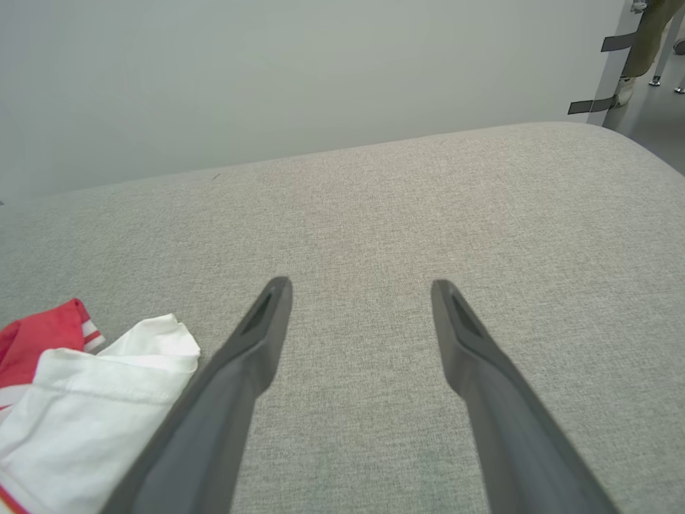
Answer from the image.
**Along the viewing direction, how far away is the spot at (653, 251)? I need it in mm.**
The camera is 235 mm from the spot at (653, 251).

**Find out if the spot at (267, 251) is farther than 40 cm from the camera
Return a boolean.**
false

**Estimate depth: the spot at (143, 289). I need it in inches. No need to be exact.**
It's 10 in away.

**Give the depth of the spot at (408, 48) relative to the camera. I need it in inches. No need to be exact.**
20 in from the camera.

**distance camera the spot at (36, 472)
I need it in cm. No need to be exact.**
Depth: 14 cm.

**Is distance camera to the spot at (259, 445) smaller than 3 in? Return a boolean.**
false

